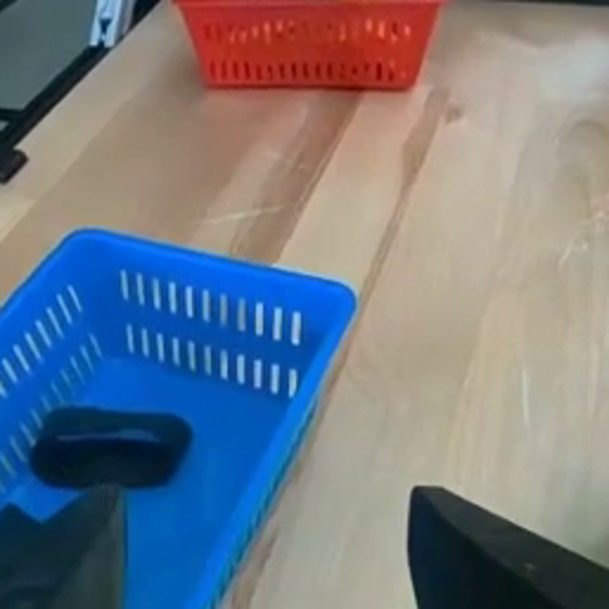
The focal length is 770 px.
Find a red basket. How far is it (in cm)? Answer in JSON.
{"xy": [278, 39], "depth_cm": 43.1}
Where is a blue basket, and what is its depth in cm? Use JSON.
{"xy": [148, 328], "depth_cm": 30.4}
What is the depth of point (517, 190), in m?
0.371
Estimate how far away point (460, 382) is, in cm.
29.4
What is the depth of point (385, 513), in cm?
26.0
